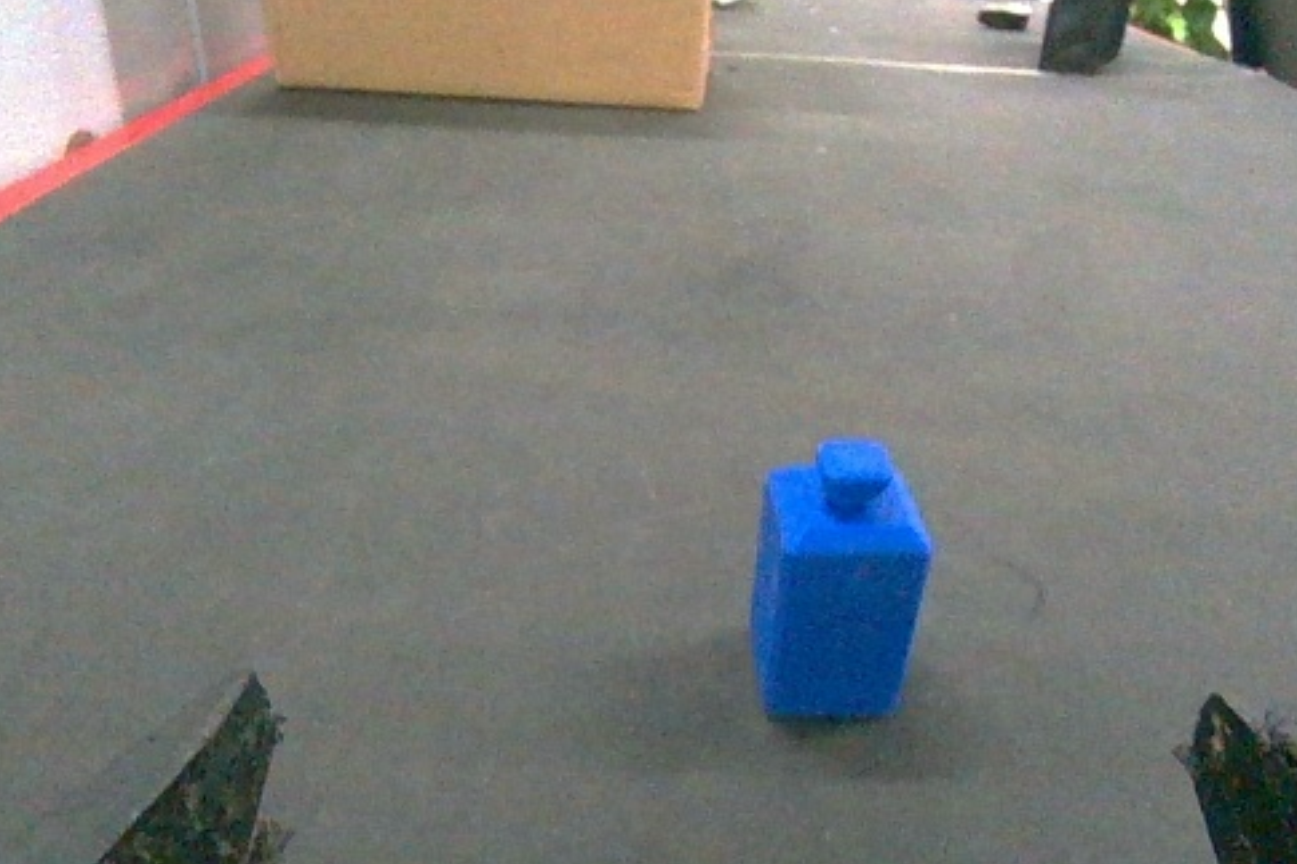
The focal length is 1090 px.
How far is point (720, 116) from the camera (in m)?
1.133
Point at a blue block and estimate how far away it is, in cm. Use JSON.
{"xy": [843, 544], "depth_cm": 32.7}
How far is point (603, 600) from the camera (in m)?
0.414
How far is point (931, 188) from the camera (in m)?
0.931
